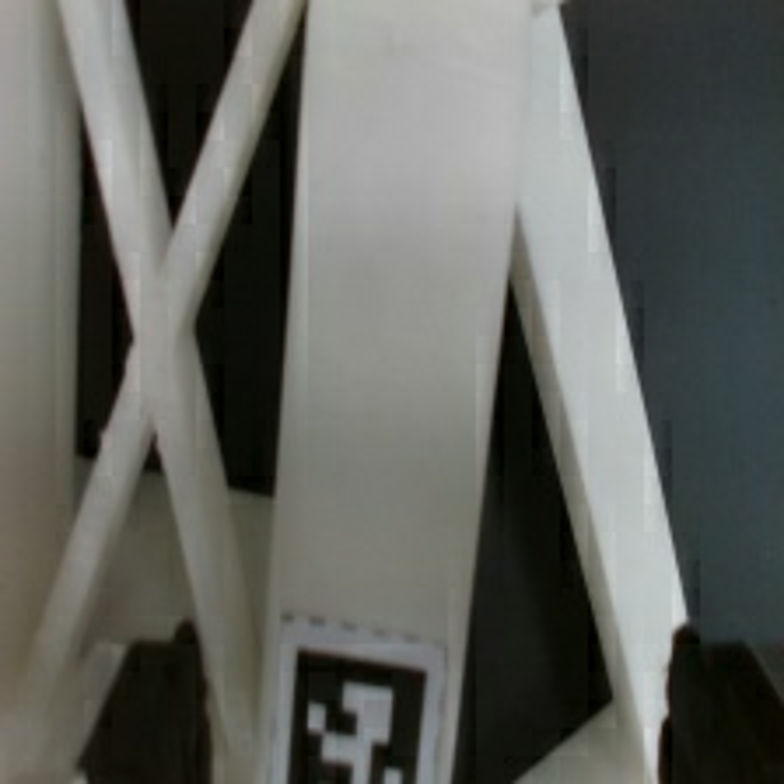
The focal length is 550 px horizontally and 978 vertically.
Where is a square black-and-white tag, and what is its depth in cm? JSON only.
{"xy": [355, 705], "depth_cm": 8.4}
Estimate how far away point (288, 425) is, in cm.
8.0
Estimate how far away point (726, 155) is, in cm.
17.8
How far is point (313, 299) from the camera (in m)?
0.078
